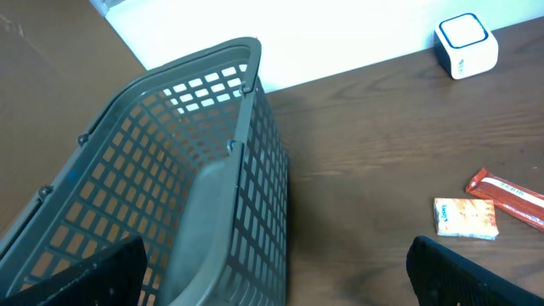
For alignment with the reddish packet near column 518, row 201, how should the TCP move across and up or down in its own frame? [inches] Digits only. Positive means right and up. (13.4, -6.1)
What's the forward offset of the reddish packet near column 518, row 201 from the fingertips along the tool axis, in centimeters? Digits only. 24.2
